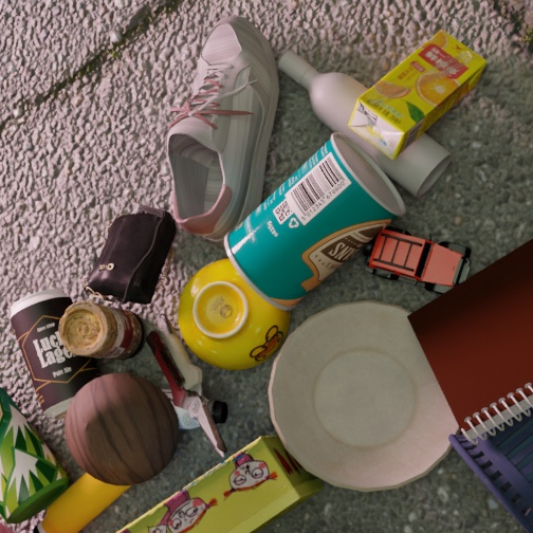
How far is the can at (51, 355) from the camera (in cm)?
104.6
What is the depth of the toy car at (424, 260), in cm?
94.2
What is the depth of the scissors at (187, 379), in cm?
98.0
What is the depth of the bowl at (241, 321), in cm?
99.0
